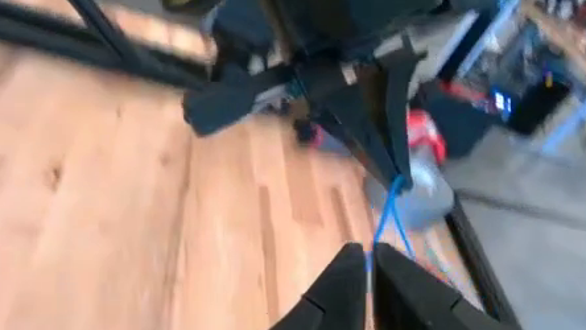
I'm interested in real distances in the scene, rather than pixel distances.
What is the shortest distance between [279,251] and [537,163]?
10.434 feet

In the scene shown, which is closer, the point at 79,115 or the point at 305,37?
the point at 305,37

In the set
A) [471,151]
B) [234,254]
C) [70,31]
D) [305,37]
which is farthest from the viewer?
[471,151]

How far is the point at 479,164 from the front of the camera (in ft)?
8.790

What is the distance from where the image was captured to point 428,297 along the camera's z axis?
70 mm

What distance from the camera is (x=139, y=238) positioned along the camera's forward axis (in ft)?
1.472

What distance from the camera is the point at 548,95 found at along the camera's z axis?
3043mm

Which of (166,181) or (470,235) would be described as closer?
(166,181)

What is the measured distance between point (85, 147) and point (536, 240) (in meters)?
2.433

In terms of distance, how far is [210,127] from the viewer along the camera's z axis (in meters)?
0.206

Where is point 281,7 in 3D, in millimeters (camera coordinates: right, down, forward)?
(-5, -78, 216)

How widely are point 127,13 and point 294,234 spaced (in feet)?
1.586

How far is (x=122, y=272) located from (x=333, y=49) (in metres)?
0.312

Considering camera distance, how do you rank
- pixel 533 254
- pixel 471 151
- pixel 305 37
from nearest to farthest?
pixel 305 37 < pixel 533 254 < pixel 471 151

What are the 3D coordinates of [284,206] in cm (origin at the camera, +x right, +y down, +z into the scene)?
(-1.0, 5.5, 56.3)

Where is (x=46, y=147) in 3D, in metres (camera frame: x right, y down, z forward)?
(-0.268, -0.019, 0.490)

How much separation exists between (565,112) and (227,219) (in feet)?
11.328

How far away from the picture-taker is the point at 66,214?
43.9 cm

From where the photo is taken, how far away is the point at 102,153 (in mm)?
512

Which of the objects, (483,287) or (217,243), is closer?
(217,243)

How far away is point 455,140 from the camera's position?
2455mm

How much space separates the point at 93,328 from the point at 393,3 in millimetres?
352

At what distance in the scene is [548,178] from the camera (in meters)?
2.931
